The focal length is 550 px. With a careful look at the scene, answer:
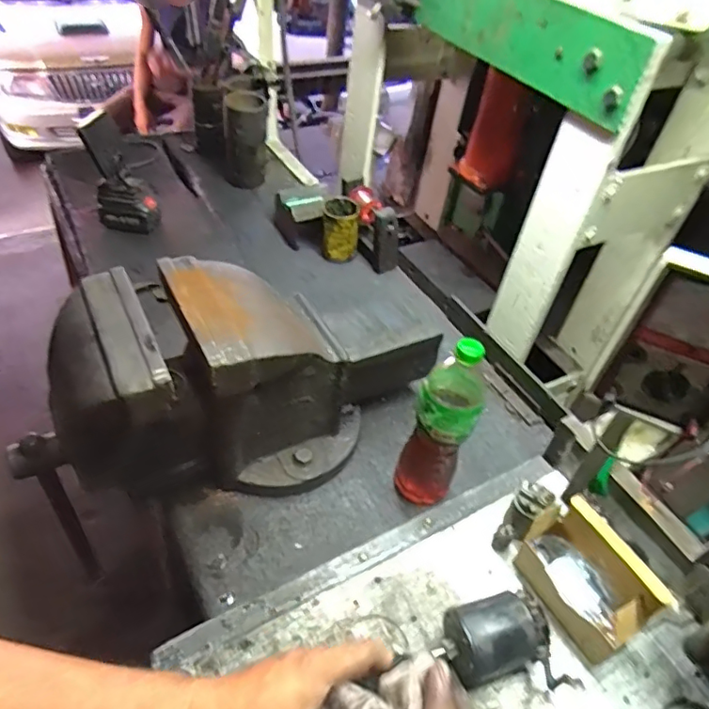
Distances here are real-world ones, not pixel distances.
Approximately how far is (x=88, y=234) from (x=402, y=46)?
0.919 meters

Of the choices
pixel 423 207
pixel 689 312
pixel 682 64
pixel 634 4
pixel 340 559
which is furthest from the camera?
pixel 423 207

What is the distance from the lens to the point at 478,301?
4.673 feet

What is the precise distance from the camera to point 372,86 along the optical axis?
135.8 cm

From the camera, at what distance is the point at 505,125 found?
1.149 metres

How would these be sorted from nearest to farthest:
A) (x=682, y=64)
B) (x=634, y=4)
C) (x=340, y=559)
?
(x=340, y=559)
(x=634, y=4)
(x=682, y=64)

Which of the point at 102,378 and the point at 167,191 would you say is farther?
the point at 167,191

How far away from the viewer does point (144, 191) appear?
1155 mm

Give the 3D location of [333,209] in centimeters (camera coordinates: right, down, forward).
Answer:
(-4.4, -30.2, 115.0)

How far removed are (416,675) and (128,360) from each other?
1.276 ft

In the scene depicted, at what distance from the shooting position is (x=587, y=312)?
4.322 feet

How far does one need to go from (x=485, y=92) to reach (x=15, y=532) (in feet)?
5.590

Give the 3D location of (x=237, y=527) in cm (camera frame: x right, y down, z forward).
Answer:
(-15.3, 22.7, 72.4)

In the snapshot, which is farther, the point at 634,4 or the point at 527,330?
the point at 527,330

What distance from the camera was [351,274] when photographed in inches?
45.73

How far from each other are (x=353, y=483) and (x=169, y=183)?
924 millimetres

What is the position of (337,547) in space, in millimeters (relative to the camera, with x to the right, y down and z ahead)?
(-23, 256, 733)

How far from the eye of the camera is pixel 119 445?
26.34 inches

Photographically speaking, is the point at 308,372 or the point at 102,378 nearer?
the point at 102,378

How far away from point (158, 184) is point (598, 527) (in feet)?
3.853

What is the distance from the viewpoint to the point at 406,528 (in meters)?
0.727

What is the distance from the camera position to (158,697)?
1.165ft

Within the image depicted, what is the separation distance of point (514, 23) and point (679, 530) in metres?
0.799
